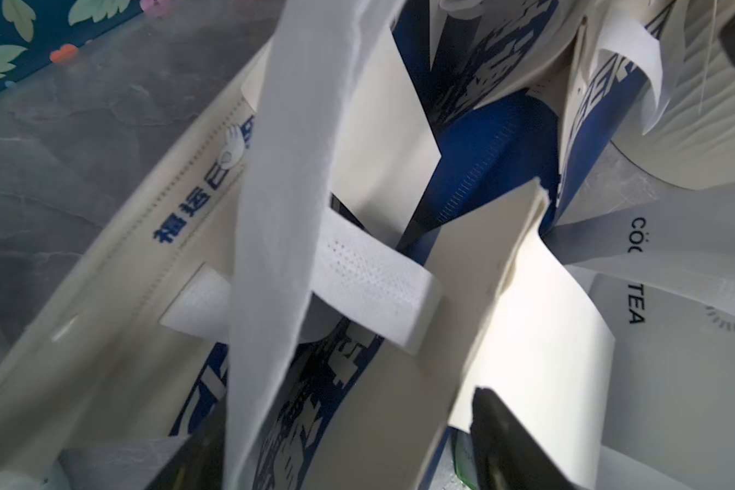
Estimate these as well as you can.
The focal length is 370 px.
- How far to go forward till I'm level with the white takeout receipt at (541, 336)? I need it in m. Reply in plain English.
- The remaining forward travel before the fingers are even with the white takeout receipt at (541, 336) is 0.045m.
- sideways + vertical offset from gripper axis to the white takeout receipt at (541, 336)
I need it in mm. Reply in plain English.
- To line the gripper up with the white takeout receipt at (541, 336) in its own frame, it should move 69mm right and 23mm down.
